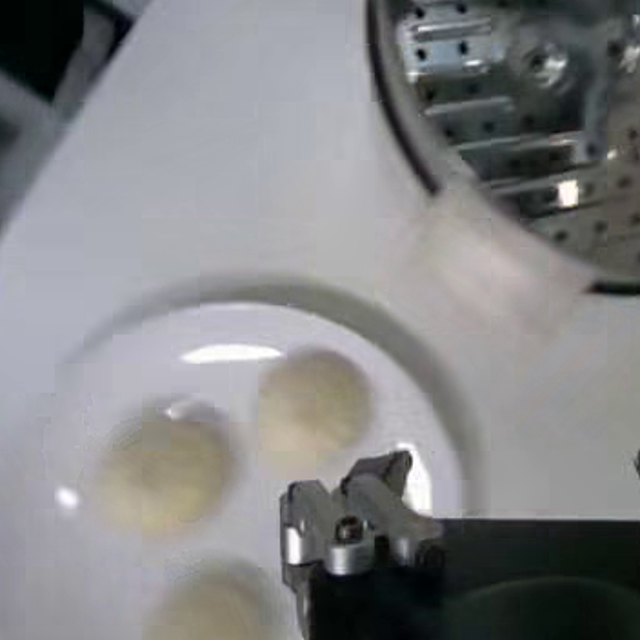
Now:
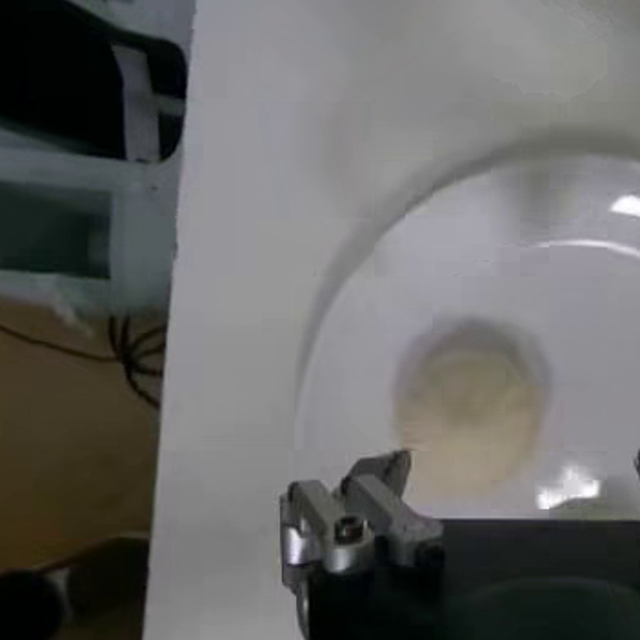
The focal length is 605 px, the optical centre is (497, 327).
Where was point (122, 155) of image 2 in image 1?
[50, 99]
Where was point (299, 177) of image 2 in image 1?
[116, 238]
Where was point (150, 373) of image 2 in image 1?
out of view
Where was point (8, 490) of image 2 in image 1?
out of view
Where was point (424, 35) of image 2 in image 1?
[265, 177]
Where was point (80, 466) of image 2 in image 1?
out of view
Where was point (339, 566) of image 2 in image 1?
on the gripper
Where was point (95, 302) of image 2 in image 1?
out of view
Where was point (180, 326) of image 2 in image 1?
out of view
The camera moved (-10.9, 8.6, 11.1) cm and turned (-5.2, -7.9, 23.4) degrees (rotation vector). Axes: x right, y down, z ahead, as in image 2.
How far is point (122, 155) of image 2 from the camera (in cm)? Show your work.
Same point in image 1: (50, 99)
Lens distortion: small
Corrected for the turn = (50, 99) rotated by (5.2, 7.9, -23.4) degrees = (99, 230)
Disparity in y = 230 − 155 = 75 px
Pixels from centre = 230 − 327 = -97 px
Depth = (focal length × move down − pixels from centre × move ahead) ÷ disparity = (605 × 8.6 − (-97) × 11.1) ÷ 75 = (5203 − (-1076.7)) ÷ 75 = 6279.7 ÷ 75 = 83.7 cm
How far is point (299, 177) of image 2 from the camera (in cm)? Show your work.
Same point in image 1: (116, 238)
Lens distortion: small
Corrected for the turn = (116, 238) rotated by (5.2, 7.9, -23.4) degrees = (206, 324)
Disparity in y = 324 − 177 = 147 px
Pixels from centre = 324 − 327 = -3 px
Depth = (focal length × move down − pixels from centre × move ahead) ÷ disparity = (605 × 8.6 − (-3) × 11.1) ÷ 147 = (5203 − (-33.3)) ÷ 147 = 5236.3 ÷ 147 = 35.6 cm
